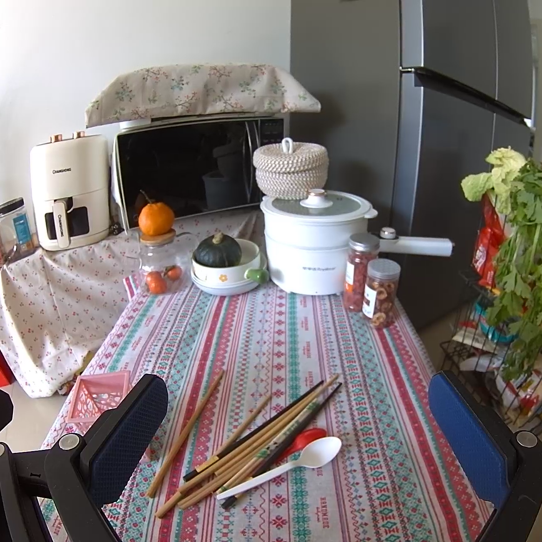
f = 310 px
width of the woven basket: 157 mm
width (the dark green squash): 101 mm
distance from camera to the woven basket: 609 mm
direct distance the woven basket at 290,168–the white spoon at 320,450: 519 mm
